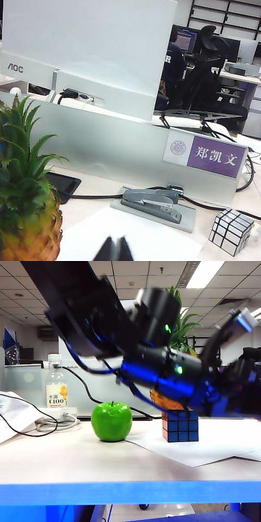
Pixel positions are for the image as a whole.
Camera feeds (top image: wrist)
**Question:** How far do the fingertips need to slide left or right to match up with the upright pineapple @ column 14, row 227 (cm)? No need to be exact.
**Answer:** 12 centimetres left to line up with the upright pineapple @ column 14, row 227.

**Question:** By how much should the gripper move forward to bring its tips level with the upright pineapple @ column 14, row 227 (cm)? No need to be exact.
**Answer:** Roughly 14 centimetres.

